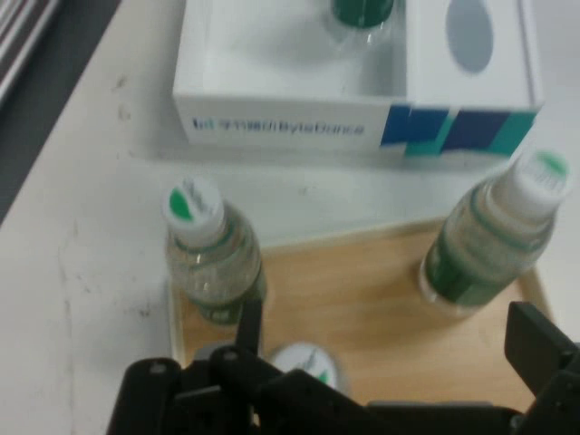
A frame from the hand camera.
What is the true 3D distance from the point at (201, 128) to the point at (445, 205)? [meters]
Somewhere around 0.227 m.
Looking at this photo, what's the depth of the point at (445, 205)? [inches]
That's 19.3 in.
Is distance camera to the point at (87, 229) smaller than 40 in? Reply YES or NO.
YES
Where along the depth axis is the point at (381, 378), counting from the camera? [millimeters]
432 mm.
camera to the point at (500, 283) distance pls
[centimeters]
The camera is 36.4 cm from the point at (500, 283).
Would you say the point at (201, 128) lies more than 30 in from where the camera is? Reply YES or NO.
NO
